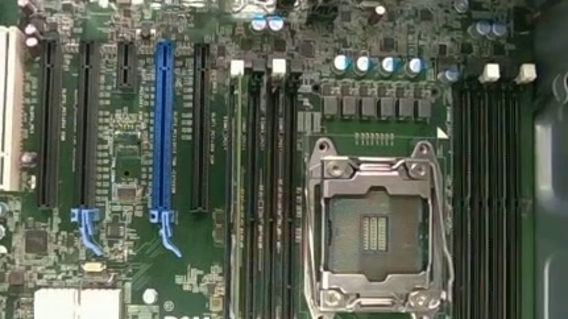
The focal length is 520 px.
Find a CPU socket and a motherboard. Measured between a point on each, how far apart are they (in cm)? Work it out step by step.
CPU socket: at (374, 231), depth ≈ 28.2 cm
Motherboard: at (264, 161), depth ≈ 28.3 cm
Offset in the image plane ≈ 7.1 cm
Depth offset = 28.3 - 28.2 = 0.1 cm
Distance = sqrt(offset in the image plane^2 + depth offset^2) = sqrt(7.1^2 + 0.1^2) = 7.1 cm
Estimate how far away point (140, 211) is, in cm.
28.1
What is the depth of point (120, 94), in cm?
28.4
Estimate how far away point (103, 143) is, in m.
0.282
